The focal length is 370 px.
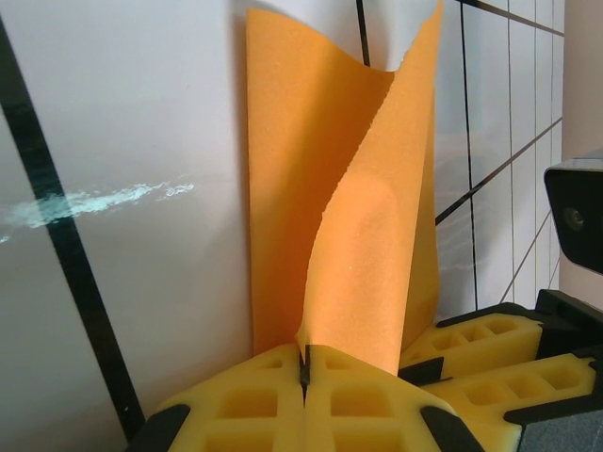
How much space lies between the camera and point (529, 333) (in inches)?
5.53

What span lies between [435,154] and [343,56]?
84 mm

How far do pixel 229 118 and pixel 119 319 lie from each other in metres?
0.046

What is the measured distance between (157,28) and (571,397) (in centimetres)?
14.1

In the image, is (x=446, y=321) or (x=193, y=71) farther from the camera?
(x=446, y=321)

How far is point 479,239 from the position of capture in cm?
22.8

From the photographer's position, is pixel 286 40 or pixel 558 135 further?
pixel 558 135

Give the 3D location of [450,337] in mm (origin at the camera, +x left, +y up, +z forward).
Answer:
(-62, -45, 152)

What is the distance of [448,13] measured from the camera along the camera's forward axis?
173 mm

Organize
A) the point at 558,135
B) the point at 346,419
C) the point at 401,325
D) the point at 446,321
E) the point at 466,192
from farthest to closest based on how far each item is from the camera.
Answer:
the point at 558,135 > the point at 466,192 > the point at 446,321 > the point at 401,325 > the point at 346,419

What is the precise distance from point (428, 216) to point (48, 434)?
0.136m

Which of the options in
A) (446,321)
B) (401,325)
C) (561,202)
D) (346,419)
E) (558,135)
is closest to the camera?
(346,419)

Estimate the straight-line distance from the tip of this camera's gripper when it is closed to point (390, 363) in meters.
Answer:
0.029

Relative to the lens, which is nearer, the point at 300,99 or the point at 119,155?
the point at 119,155

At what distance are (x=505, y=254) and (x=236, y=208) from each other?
0.867ft

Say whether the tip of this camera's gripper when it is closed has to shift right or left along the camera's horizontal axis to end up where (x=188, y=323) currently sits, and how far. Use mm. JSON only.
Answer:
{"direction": "left", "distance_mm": 24}

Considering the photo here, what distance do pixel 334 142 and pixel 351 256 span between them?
0.104ft

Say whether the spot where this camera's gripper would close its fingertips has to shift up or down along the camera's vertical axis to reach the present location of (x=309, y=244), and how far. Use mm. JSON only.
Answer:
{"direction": "up", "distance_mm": 30}

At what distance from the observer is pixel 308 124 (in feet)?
0.307

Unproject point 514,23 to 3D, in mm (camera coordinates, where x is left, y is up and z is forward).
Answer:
(-157, 150, 269)

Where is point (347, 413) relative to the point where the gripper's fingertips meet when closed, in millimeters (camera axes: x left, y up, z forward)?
(-8, -2, -21)

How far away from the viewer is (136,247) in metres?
0.067

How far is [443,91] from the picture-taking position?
0.173 metres

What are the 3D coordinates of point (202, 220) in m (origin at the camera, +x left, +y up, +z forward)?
(0.020, 0.002, 0.077)

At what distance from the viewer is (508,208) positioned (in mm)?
284

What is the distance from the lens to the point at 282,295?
0.092 meters

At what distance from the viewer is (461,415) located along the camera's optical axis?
0.112 m
